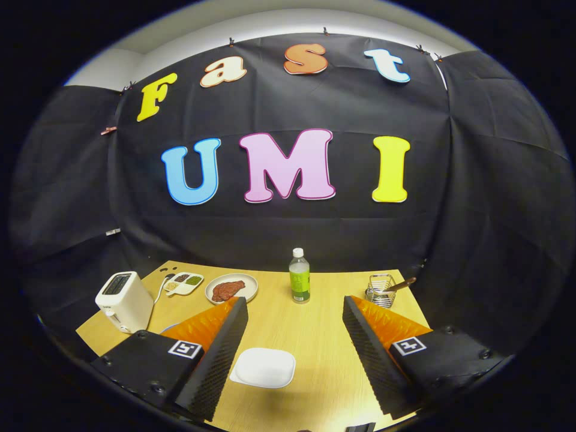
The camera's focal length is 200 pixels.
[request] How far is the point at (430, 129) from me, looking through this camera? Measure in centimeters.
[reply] Depth: 64.2 centimeters.
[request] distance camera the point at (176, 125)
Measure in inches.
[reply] That's 29.2 inches.
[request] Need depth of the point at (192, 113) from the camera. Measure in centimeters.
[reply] Somewhere near 71.5 centimeters.
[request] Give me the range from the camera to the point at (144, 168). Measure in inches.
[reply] Looks like 32.9 inches.
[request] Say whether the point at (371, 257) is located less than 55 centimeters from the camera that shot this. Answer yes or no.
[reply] No.
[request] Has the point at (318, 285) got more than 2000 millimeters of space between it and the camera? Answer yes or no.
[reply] No.
